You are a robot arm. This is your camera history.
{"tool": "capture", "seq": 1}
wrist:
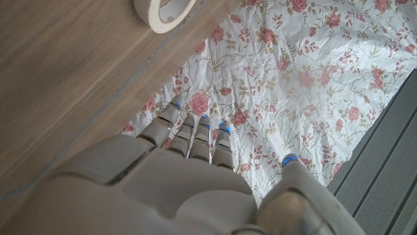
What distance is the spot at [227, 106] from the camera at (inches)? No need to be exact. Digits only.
25

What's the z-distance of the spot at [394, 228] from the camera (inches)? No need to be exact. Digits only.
46

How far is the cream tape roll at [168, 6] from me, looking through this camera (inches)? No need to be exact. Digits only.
10

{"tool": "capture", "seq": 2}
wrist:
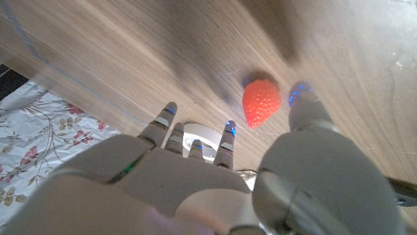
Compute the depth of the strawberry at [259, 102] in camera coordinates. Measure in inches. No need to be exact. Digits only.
6

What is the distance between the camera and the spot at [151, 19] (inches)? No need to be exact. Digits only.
7

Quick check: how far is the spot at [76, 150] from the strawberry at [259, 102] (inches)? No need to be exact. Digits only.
26

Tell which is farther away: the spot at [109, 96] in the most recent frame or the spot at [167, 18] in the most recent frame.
spot at [109, 96] in the most recent frame

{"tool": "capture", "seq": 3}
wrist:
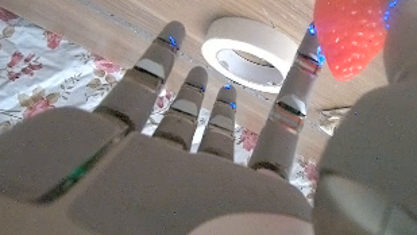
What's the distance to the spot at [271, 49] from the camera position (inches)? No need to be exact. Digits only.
11

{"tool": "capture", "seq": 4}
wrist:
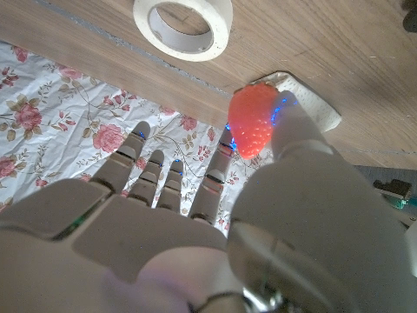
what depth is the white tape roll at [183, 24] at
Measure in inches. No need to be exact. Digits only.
10

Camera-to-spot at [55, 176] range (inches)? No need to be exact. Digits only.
19

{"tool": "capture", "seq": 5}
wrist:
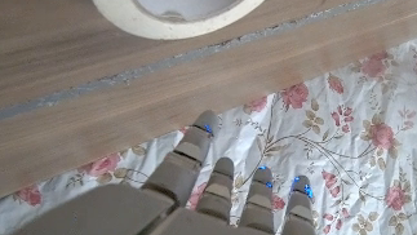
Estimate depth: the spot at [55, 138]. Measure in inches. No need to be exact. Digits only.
15

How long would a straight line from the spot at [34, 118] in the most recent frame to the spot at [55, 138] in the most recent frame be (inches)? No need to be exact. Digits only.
3

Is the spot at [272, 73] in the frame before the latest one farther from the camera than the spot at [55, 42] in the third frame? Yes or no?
no

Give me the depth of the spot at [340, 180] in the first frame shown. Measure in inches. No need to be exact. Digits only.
45

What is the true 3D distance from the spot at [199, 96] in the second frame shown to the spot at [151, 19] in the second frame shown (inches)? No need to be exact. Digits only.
4

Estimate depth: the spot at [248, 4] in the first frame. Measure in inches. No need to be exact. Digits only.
26

